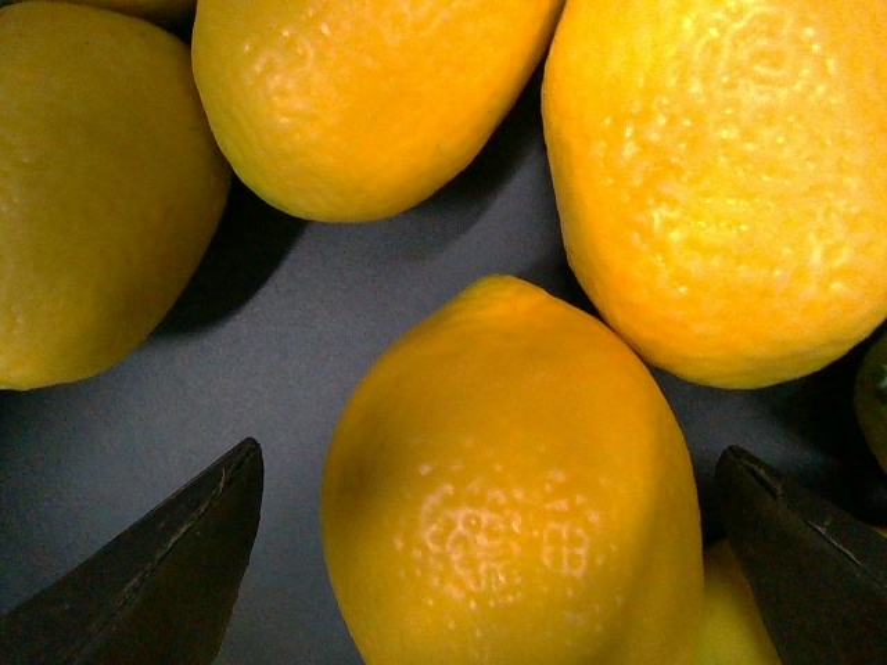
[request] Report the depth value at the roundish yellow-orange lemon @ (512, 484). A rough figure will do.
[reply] 7 cm
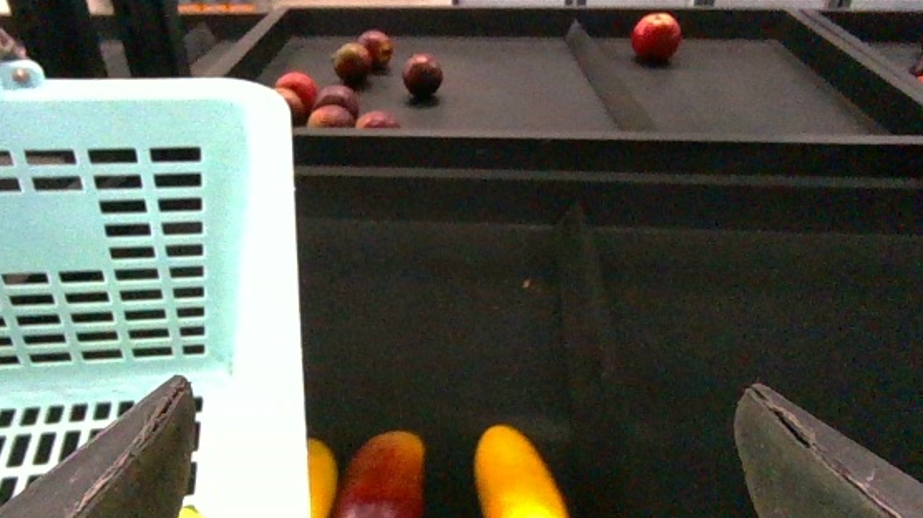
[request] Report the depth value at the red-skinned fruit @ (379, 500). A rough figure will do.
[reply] 47 cm
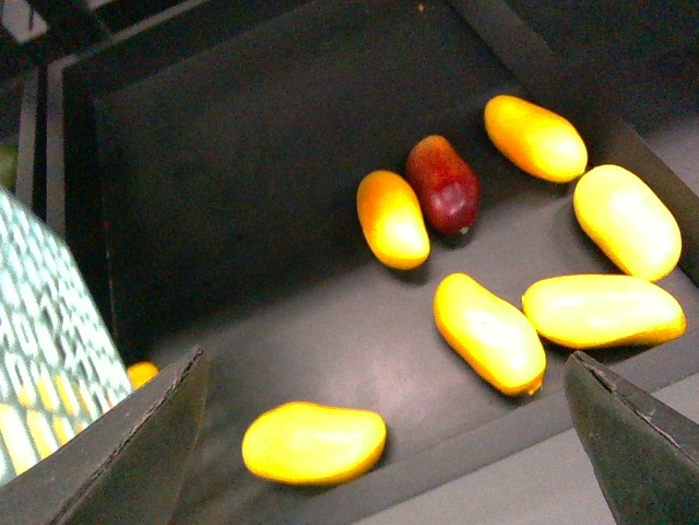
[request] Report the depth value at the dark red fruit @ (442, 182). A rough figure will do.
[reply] 43 cm
